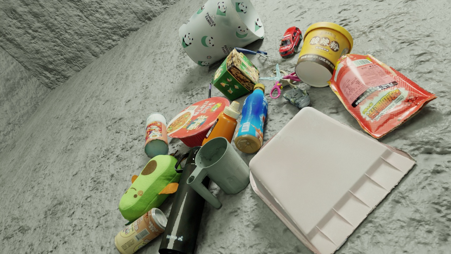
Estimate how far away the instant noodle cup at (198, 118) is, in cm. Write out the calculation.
Endpoints: (221, 97), (187, 146)
Physical span ≈ 16.7 cm
Span in pixels = √((221 − 187)² + (146 − 97)²) = 60 px
Focal length ≈ 320 px
Distance = focal length × physical span ÷ span in pixels = 320 × 16.7 ÷ 60 = 89.1 cm
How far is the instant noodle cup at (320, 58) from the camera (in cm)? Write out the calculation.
Endpoints: (336, 24), (306, 84)
Physical span ≈ 16.1 cm
Span in pixels = √((336 − 306)² + (84 − 24)²) = 67 px
Distance = focal length × physical span ÷ span in pixels = 320 × 16.1 ÷ 67 = 76.9 cm
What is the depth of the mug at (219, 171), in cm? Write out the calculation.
Endpoints: (201, 146), (238, 192)
Physical span ≈ 12.7 cm
Span in pixels = √((238 − 201)² + (192 − 146)²) = 59 px
Distance = focal length × physical span ÷ span in pixels = 320 × 12.7 ÷ 59 = 68.9 cm
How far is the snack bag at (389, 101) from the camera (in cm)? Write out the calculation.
Endpoints: (338, 60), (418, 111)
Physical span ≈ 18.8 cm
Span in pixels = √((418 − 338)² + (111 − 60)²) = 95 px
Distance = focal length × physical span ÷ span in pixels = 320 × 18.8 ÷ 95 = 63.3 cm
